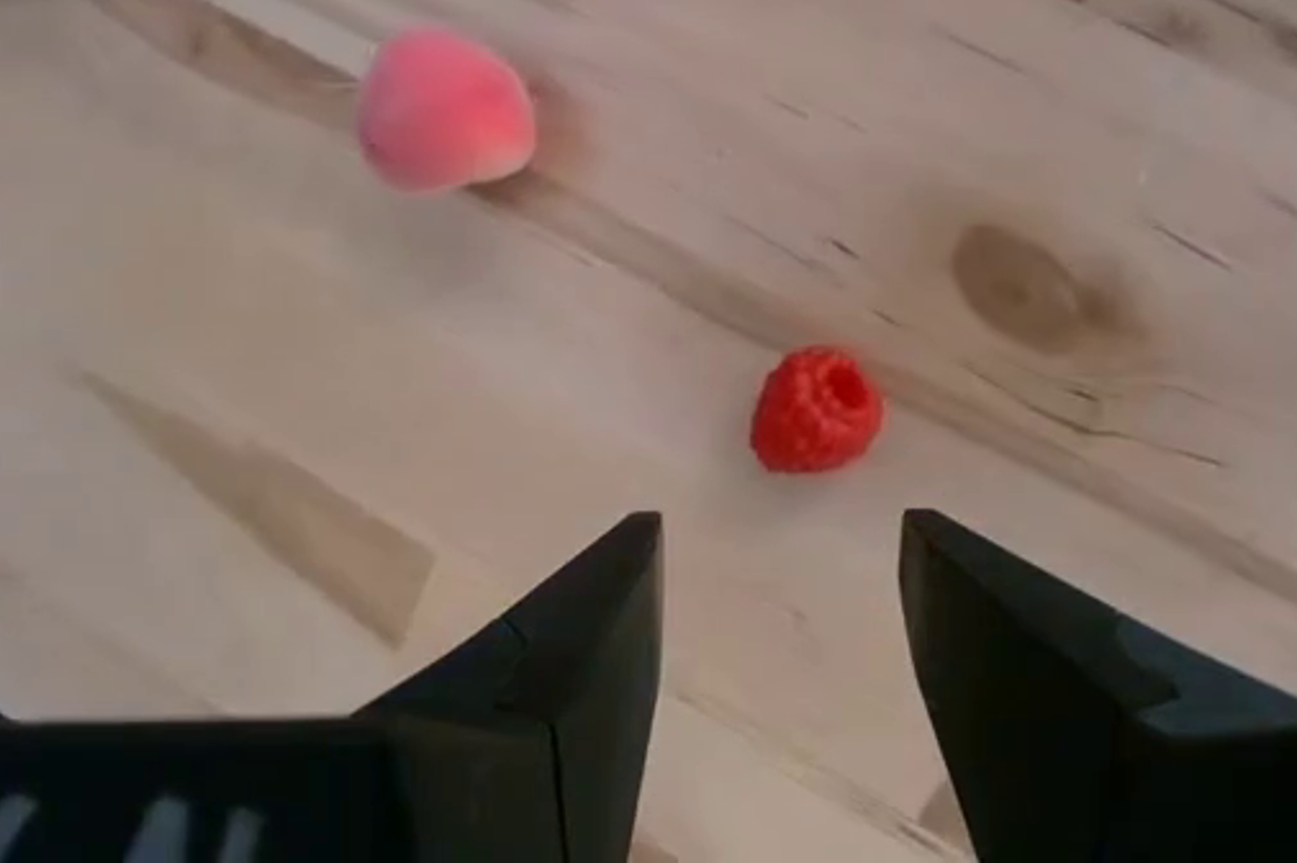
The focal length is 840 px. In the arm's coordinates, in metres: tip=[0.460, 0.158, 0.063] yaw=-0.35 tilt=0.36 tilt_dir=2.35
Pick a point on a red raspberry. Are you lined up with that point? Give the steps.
Red raspberry: at (820, 414)
Going straight down, the gripper lands at: (859, 452)
Offset right in the picture ≈ -0.007 m
Offset up in the picture ≈ 0.008 m
Picture right, in the arm's axes = (cos(yaw), sin(yaw)) = (cos(-0.35), sin(-0.35)) = (0.939, -0.343)
Picture up, in the arm's axes = (-sin(yaw), cos(yaw)) = (0.343, 0.939)
Move = offset right × picture right + offset up × picture up = -0.007 × (0.939, -0.343) + 0.008 × (0.343, 0.939) = (-0.004, 0.010) m
Goal = tip + move = (0.460, 0.158) + (-0.004, 0.010) = (0.456, 0.168) m
Distance to move = √((-0.004)² + 0.010²) = 0.011 m
Lined up (within 0.02 m)? 0.011 < 0.02, so yes
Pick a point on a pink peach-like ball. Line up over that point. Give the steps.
Pink peach-like ball: at (445, 109)
Going straight down, the gripper lands at: (859, 452)
Offset right in the picture ≈ -0.077 m
Offset up in the picture ≈ 0.062 m
Picture right, in the arm's axes = (cos(yaw), sin(yaw)) = (cos(-0.35), sin(-0.35)) = (0.939, -0.343)
Picture up, in the arm's axes = (-sin(yaw), cos(yaw)) = (0.343, 0.939)
Move = offset right × picture right + offset up × picture up = -0.077 × (0.939, -0.343) + 0.062 × (0.343, 0.939) = (-0.051, 0.085) m
Goal = tip + move = (0.460, 0.158) + (-0.051, 0.085) = (0.409, 0.243) m
Distance to move = √((-0.051)² + 0.085²) = 0.099 m
Lined up to begin with (within 0.02 m)? 0.099 ≥ 0.02, so no
